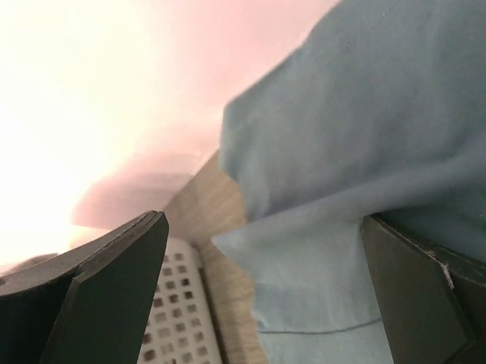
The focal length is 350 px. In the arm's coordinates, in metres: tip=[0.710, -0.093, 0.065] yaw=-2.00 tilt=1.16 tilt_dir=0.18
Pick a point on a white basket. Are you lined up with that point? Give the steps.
White basket: pixel (179, 353)
Going straight down, the gripper lands at: (314, 212)
Offset right in the image: about -0.109 m
Offset up in the image: about -0.109 m
Image right, in the arm's axes = (cos(yaw), sin(yaw)) = (cos(-2.00), sin(-2.00)) = (-0.416, -0.909)
Image up, in the arm's axes = (-sin(yaw), cos(yaw)) = (0.909, -0.416)
Move = offset right * image right + offset up * image up = -0.109 * (-0.416, -0.909) + (-0.109) * (0.909, -0.416) = (-0.054, 0.144) m
Goal = tip + move = (0.710, -0.093) + (-0.054, 0.144) = (0.656, 0.051) m
Distance to move = sqrt((-0.054)^2 + 0.144^2) = 0.154 m
Lined up (within 0.02 m)? 0.154 >= 0.02, so no
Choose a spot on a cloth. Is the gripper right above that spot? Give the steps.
Cloth: pixel (409, 112)
Going straight down, the gripper lands at: (314, 212)
Offset right in the image: about 0.044 m
Offset up in the image: about 0.044 m
Image right, in the arm's axes = (cos(yaw), sin(yaw)) = (cos(-2.00), sin(-2.00)) = (-0.416, -0.909)
Image up, in the arm's axes = (-sin(yaw), cos(yaw)) = (0.909, -0.416)
Move = offset right * image right + offset up * image up = 0.044 * (-0.416, -0.909) + 0.044 * (0.909, -0.416) = (0.022, -0.058) m
Goal = tip + move = (0.710, -0.093) + (0.022, -0.058) = (0.732, -0.151) m
Distance to move = sqrt(0.022^2 + (-0.058)^2) = 0.062 m
Lined up (within 0.02 m)? 0.062 >= 0.02, so no
